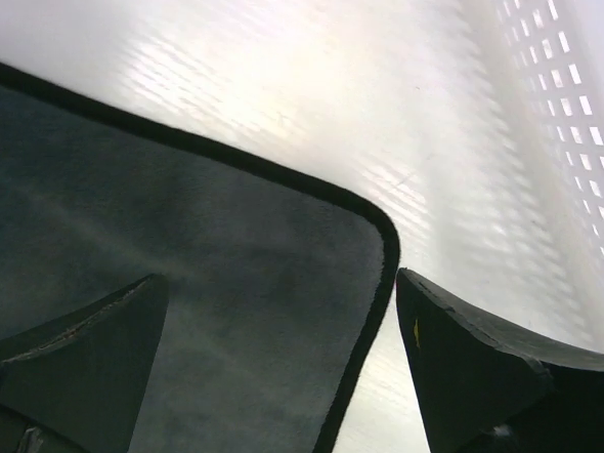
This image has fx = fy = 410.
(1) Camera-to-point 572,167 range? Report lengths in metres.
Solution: 0.207
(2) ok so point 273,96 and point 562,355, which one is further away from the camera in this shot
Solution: point 273,96
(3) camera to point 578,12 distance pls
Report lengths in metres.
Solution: 0.192
